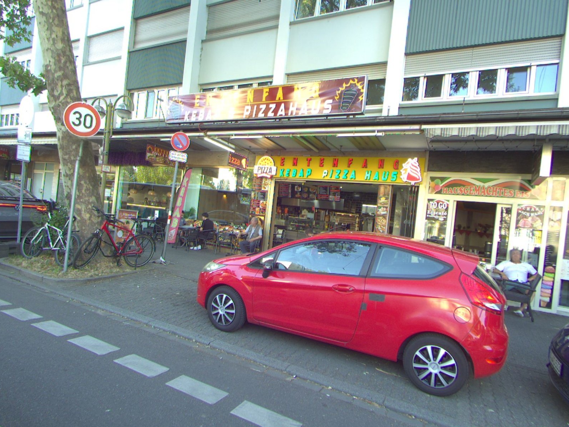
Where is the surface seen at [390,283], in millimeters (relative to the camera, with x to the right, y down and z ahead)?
(1112, 708, 3768)

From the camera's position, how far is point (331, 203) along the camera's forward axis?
603 inches

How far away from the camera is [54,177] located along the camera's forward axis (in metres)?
16.4

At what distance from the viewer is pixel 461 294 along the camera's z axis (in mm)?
3512

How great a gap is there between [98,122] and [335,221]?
9579 millimetres

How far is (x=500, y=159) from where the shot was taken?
8.40 meters

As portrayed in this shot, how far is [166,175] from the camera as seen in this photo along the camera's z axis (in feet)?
58.1

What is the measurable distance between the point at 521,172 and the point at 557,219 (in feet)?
3.96

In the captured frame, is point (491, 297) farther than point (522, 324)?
No

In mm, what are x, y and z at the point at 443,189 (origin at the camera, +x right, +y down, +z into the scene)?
(3892, -562, 8881)

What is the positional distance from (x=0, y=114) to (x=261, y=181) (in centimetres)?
1766

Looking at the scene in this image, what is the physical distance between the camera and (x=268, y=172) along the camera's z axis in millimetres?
11009

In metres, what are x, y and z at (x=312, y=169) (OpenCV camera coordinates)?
(0.79, -1.25, 10.41)

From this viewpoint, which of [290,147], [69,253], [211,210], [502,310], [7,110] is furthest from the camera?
[7,110]

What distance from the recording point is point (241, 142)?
10516 mm

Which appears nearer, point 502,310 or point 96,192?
point 502,310

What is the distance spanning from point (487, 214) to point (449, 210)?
232 inches

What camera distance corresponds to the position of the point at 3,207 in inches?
295

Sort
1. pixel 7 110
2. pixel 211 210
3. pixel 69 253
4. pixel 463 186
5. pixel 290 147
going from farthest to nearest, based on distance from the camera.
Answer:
pixel 7 110 > pixel 211 210 > pixel 290 147 > pixel 463 186 > pixel 69 253

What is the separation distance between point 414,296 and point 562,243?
618 cm

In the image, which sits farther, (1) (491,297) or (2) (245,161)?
(2) (245,161)

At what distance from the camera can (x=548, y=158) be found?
685 centimetres

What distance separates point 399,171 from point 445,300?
623 centimetres
